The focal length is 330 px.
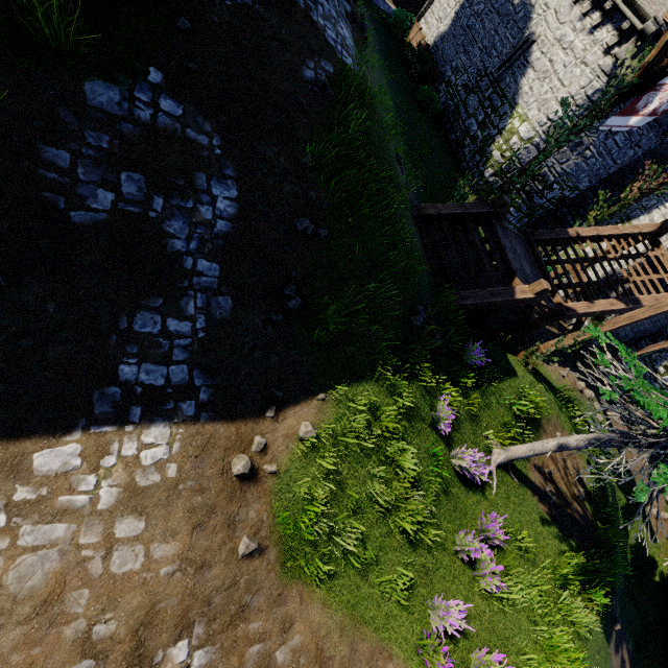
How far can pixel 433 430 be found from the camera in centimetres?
705

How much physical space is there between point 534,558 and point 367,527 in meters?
4.88

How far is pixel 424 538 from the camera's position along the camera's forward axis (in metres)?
6.25

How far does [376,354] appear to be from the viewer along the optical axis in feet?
20.9

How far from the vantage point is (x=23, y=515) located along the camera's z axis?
349cm

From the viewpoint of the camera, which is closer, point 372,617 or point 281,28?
point 372,617

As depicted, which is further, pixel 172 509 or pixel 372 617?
pixel 372 617

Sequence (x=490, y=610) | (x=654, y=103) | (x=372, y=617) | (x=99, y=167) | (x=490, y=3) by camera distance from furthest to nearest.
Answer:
(x=490, y=3) → (x=654, y=103) → (x=490, y=610) → (x=372, y=617) → (x=99, y=167)

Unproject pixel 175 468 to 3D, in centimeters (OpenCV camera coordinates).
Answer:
(-207, 176, 438)

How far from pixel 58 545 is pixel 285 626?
121 inches

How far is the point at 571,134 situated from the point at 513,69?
11.4 metres

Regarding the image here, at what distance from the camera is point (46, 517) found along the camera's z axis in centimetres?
357

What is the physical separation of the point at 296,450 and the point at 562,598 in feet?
23.3

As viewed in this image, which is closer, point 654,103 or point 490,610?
point 490,610

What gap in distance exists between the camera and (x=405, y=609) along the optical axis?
5586 millimetres

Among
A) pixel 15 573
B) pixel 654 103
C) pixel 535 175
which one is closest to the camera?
pixel 15 573

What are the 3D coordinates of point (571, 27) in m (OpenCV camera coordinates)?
(11.03, -14.22, 15.51)

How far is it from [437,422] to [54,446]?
6.30 meters

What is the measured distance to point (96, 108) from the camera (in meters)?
4.41

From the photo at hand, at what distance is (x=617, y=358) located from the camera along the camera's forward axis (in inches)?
523

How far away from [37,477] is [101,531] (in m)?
0.92

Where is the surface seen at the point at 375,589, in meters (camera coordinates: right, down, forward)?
(0.68, 4.23, 5.53)

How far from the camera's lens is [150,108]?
15.8ft
